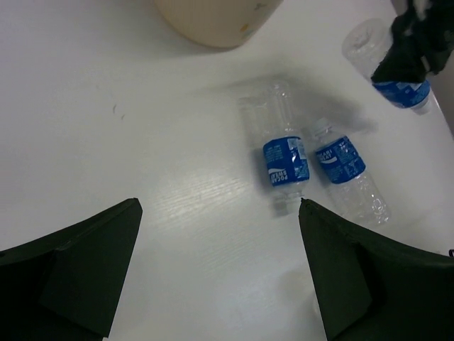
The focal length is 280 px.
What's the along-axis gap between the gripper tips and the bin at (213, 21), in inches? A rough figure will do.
14 in.
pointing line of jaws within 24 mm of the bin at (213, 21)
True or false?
False.
